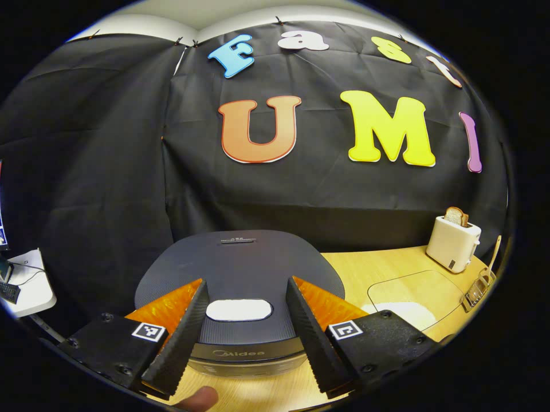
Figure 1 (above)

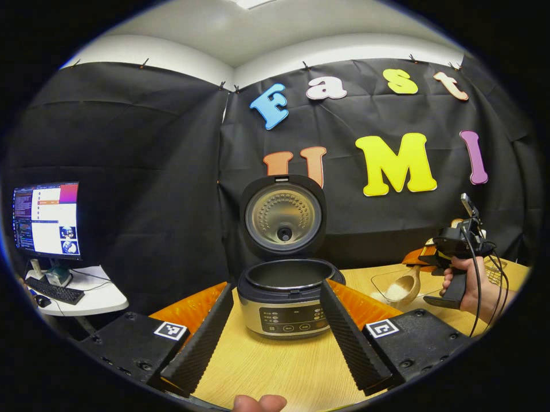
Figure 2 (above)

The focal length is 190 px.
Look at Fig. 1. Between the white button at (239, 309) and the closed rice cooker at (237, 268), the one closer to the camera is the white button.
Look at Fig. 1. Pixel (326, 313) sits 9.1 cm from the camera.
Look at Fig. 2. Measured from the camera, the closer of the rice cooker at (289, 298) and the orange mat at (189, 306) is the orange mat.
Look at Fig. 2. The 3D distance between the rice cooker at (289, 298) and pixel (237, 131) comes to 105.8 cm.
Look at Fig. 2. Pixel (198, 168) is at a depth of 90.2 cm.
